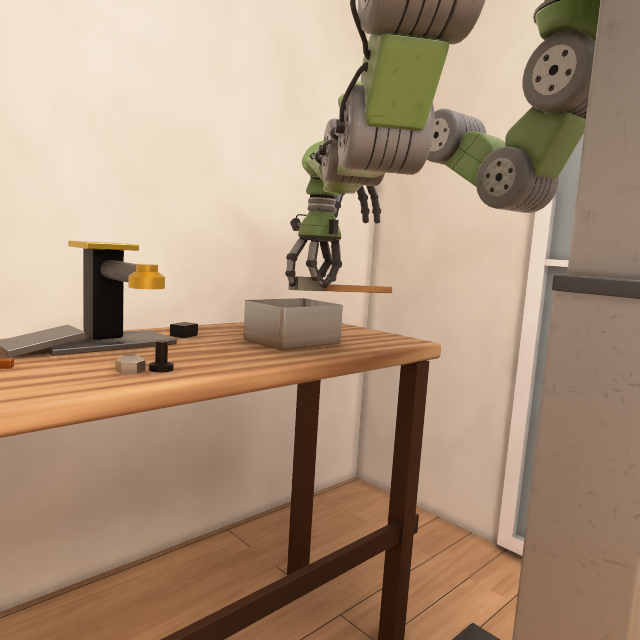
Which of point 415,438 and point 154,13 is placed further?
point 154,13

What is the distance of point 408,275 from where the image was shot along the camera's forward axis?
2.10m

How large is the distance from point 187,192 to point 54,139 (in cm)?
38.9

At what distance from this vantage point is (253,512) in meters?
1.98

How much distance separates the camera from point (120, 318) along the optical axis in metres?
1.05

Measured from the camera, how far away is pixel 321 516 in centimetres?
200.3

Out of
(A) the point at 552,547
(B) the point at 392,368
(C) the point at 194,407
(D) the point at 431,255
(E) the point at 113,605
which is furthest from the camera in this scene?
(B) the point at 392,368

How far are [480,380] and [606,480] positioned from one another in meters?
1.44

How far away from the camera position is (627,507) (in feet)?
1.57

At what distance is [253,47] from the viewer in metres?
1.69

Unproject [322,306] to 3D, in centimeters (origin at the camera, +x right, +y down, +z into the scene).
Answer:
(0.5, -2.9, 114.2)

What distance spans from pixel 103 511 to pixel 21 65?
122.2cm

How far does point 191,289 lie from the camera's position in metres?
1.66

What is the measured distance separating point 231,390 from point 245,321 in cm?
31.2

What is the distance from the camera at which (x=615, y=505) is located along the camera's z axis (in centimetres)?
48.6

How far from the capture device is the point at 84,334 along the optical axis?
0.97 meters

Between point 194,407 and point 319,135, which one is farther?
point 319,135

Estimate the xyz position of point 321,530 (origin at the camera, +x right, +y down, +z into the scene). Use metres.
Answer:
(0.005, 0.762, 1.905)

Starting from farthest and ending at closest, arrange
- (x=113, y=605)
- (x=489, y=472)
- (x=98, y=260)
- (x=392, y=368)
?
(x=392, y=368) → (x=489, y=472) → (x=113, y=605) → (x=98, y=260)

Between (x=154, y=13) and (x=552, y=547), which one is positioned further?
(x=154, y=13)

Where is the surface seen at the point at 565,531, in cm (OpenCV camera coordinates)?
(24.3, 20.9, 52.1)

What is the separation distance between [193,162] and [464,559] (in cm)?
156.8

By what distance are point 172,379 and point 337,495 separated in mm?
1533
